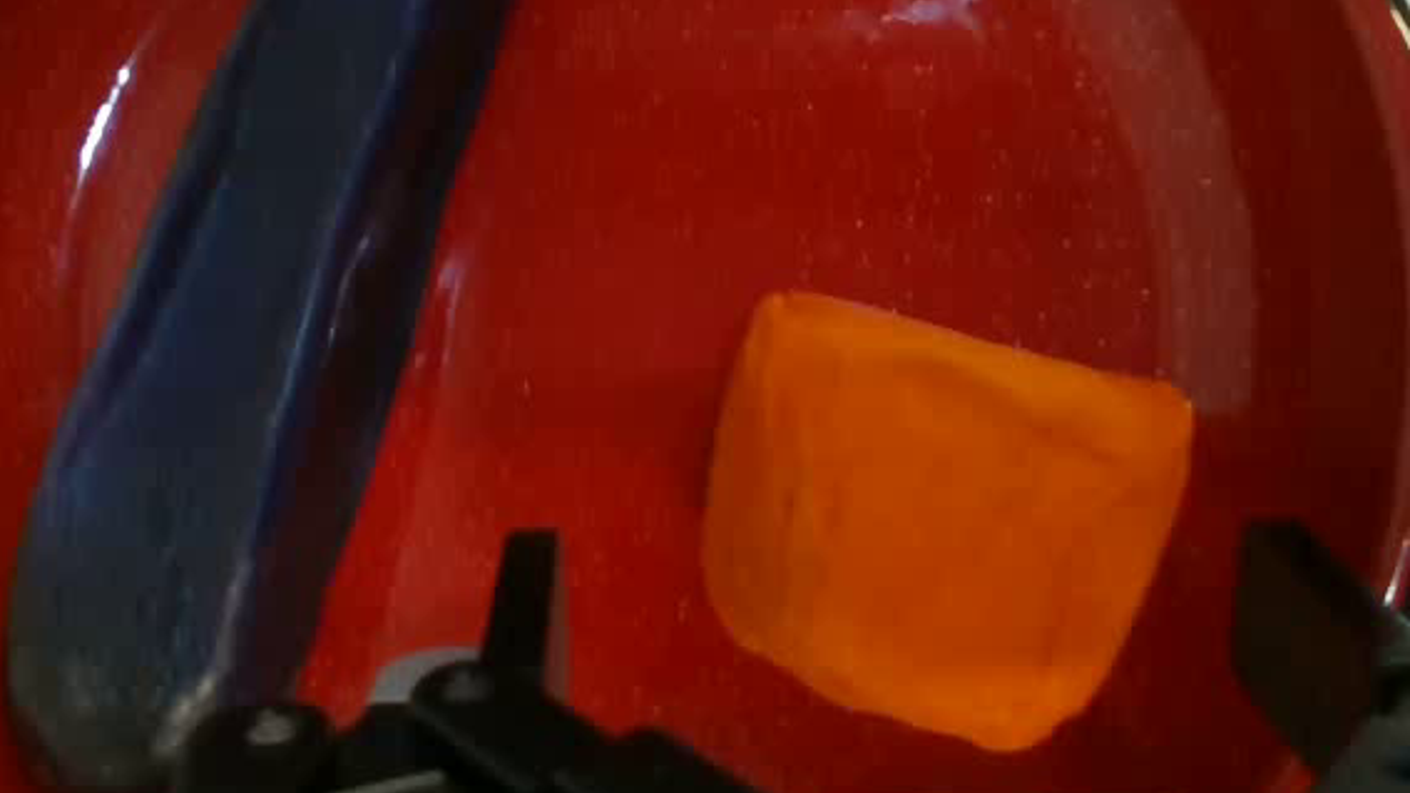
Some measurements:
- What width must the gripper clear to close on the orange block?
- ~60 mm.
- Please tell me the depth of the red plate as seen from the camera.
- ~249 mm.
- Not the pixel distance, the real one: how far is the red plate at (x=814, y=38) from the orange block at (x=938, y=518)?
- ~98 mm.
